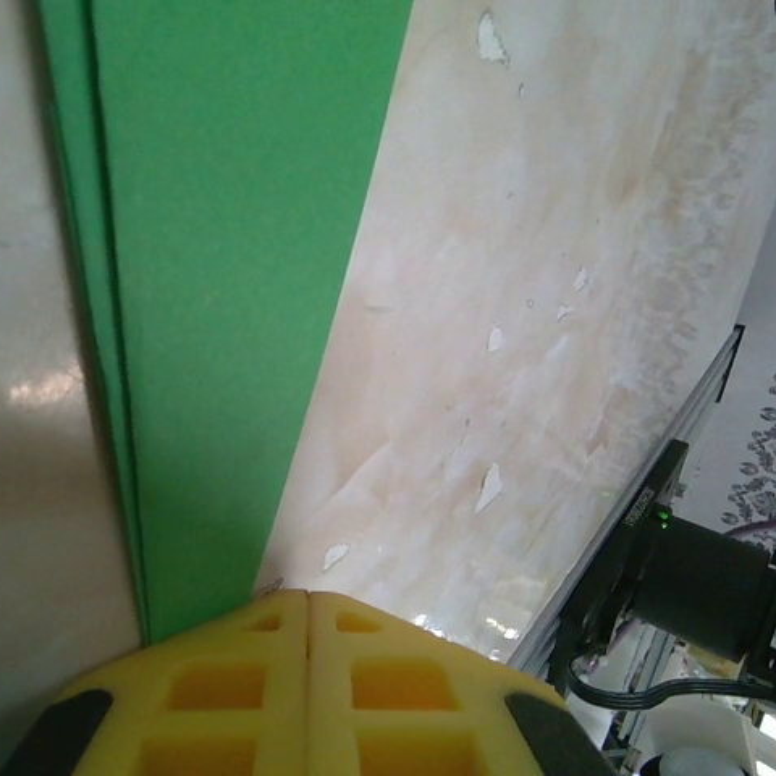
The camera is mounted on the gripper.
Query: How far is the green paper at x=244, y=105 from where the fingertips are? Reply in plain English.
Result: It measures 7 cm.
